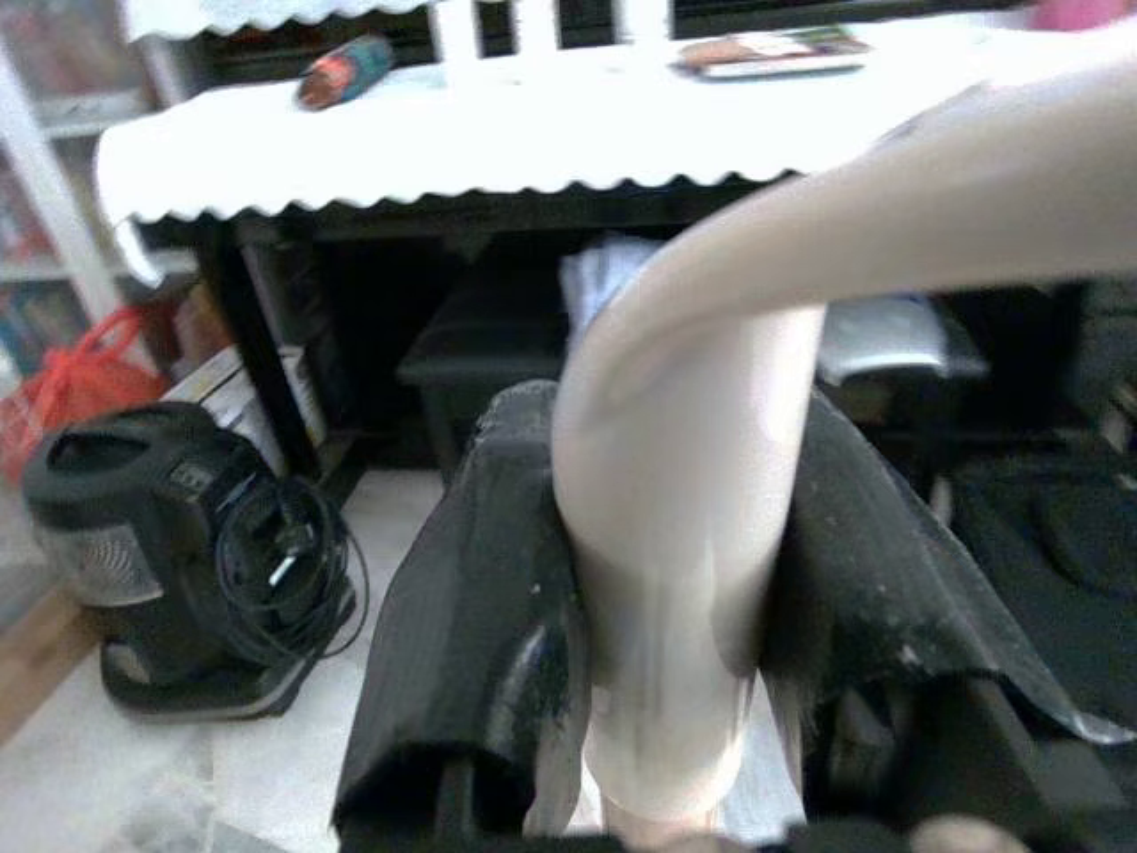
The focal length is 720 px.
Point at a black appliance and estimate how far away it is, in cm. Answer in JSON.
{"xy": [206, 560], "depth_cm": 86.3}
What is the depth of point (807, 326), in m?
0.067
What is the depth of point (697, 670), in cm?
7.2
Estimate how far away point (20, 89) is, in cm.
122.7
